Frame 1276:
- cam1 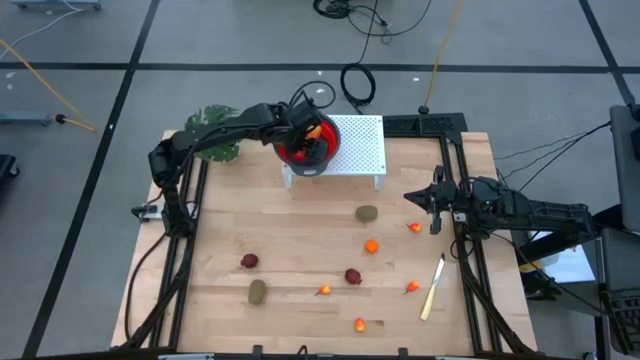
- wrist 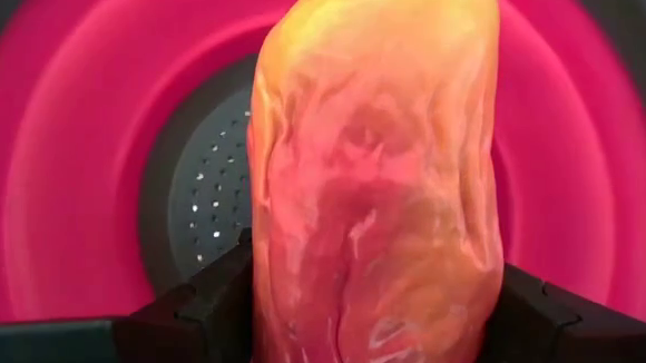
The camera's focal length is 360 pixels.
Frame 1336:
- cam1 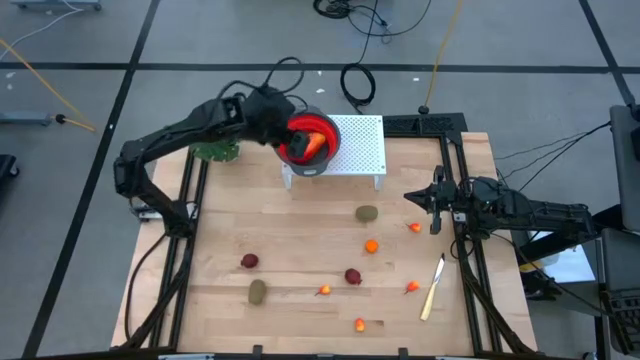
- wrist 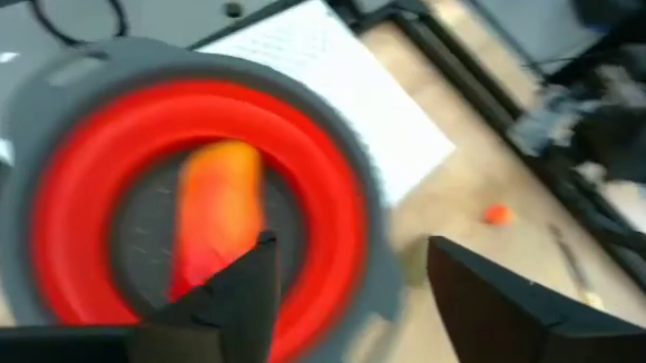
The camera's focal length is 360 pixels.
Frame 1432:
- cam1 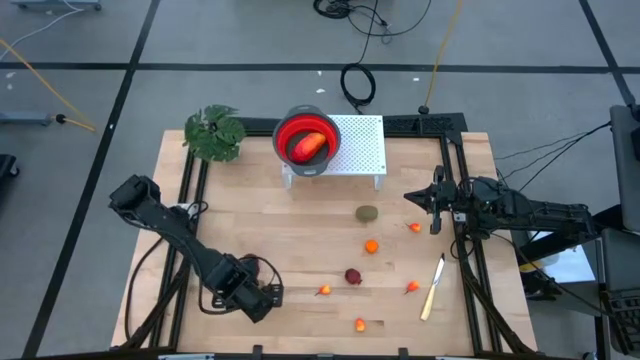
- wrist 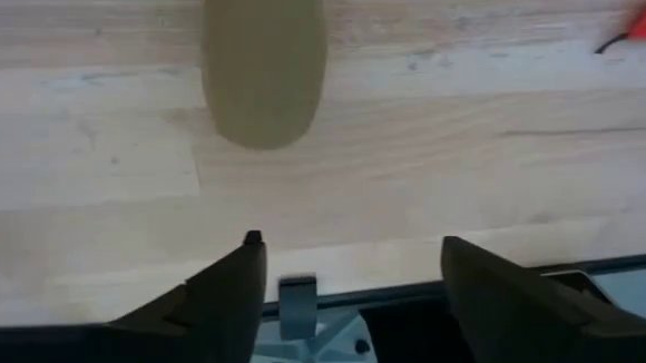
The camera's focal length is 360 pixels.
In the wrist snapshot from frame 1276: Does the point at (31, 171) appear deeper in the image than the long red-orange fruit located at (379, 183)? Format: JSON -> {"answer": true}
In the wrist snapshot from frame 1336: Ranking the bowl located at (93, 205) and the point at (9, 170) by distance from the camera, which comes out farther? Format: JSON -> {"answer": "bowl located at (93, 205)"}
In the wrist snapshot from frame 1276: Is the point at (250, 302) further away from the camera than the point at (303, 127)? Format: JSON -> {"answer": true}
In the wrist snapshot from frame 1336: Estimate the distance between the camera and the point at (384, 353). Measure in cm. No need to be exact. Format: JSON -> {"answer_cm": 20}
